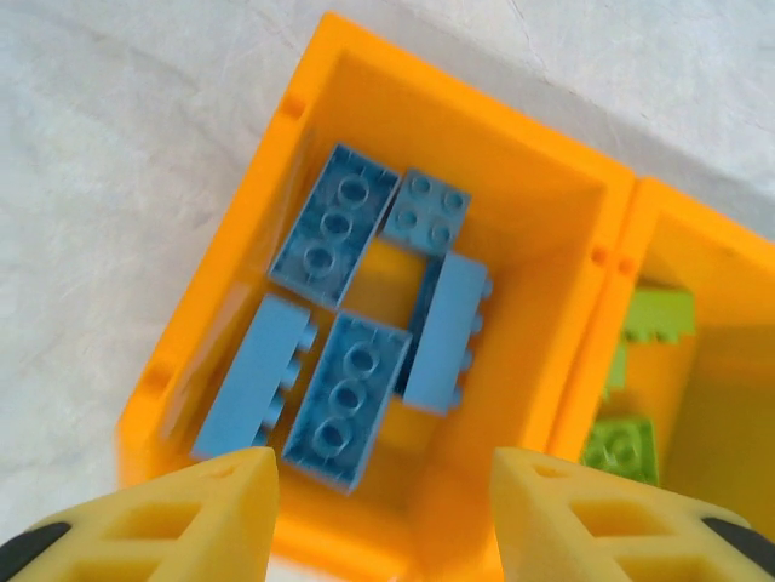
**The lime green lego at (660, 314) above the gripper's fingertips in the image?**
yes

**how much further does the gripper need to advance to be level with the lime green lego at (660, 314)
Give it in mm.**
118

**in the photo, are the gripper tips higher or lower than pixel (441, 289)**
lower

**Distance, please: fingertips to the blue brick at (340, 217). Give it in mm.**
125

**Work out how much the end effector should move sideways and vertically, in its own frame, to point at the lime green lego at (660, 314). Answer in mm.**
right by 125, down by 30

